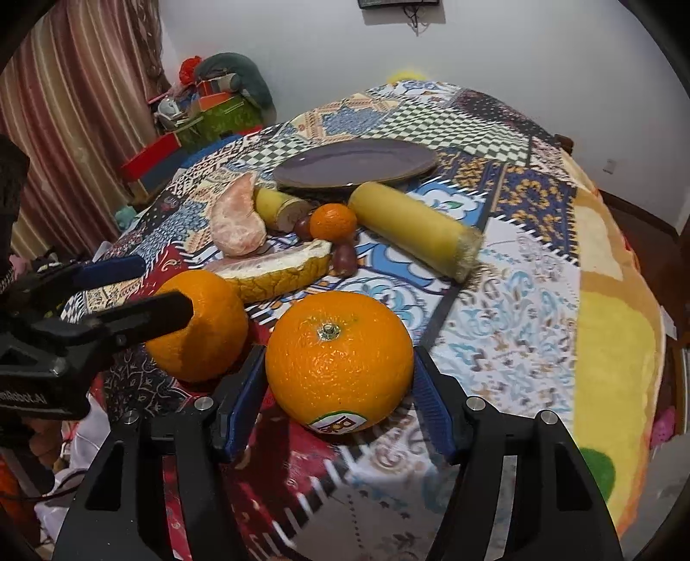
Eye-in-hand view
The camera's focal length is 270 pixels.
the spot at <139, 461> or the spot at <397, 466> nearer to camera
A. the spot at <139, 461>
B. the spot at <397, 466>
-> A
What's the distance from my viewpoint to the spot at <153, 425>?
A. 33 mm
B. 61 mm
C. 17 mm
D. 9 mm
-> B
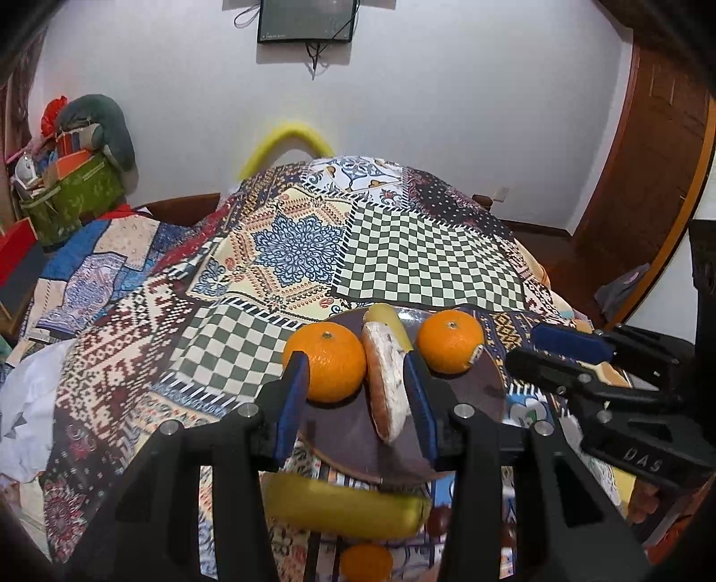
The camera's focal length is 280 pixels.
the spot at <577, 248> or the spot at <225, 125> nearer to camera
A. the spot at <225, 125>
B. the spot at <577, 248>
-> A
What's the distance from my viewpoint to the spot at <582, 183>?
A. 2707 mm
B. 1459 mm
-> B
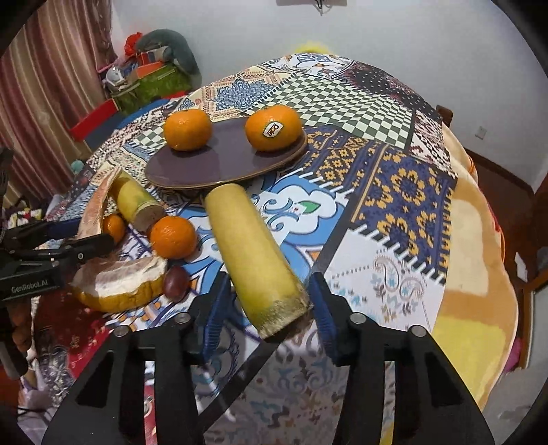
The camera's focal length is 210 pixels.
the spot at <328, 312> or the spot at <254, 190> nearer to camera
A. the spot at <254, 190>
B. the spot at <328, 312>
-> B
What's the distance from my viewpoint to the spot at <227, 183>?
A. 250 mm
B. 158 mm
C. 99 mm
D. 63 mm
-> B
